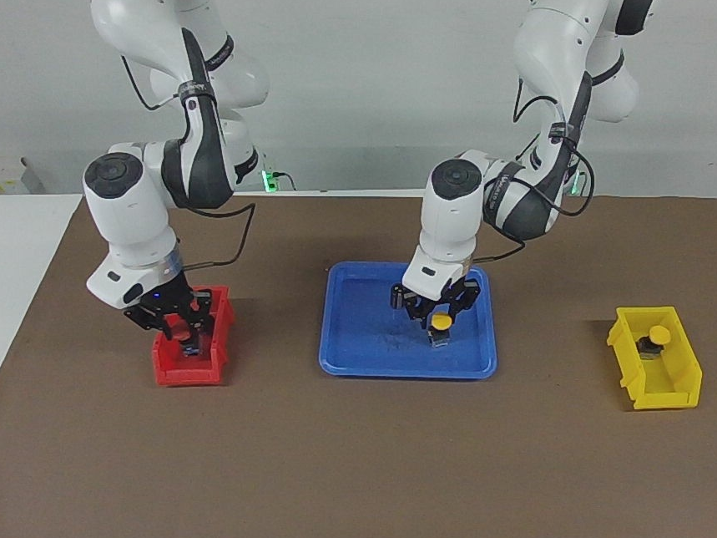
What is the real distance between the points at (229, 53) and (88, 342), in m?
0.64
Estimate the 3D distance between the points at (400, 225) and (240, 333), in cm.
43.1
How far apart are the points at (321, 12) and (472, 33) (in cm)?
45.4
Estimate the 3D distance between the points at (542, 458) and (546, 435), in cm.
4.3
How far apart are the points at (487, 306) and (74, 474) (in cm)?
79.4
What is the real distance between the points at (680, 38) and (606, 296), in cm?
106.3
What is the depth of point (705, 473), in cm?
87.1
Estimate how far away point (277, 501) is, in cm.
83.4
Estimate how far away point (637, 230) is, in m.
1.19
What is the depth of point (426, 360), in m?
0.99
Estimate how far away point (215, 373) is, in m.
0.93
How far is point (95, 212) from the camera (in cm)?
64.1
